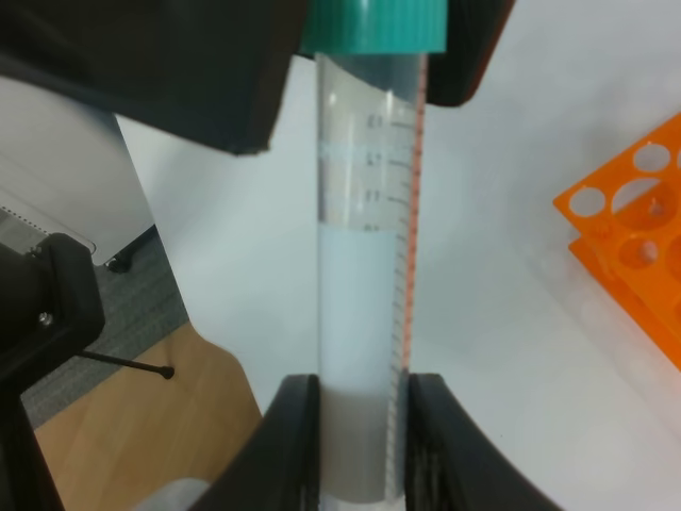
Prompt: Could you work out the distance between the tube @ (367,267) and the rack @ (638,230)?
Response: 256 mm.

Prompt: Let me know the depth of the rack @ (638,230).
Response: 309 mm.

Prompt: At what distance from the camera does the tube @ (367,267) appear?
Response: 93 mm.

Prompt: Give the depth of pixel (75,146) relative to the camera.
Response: 1532 mm.

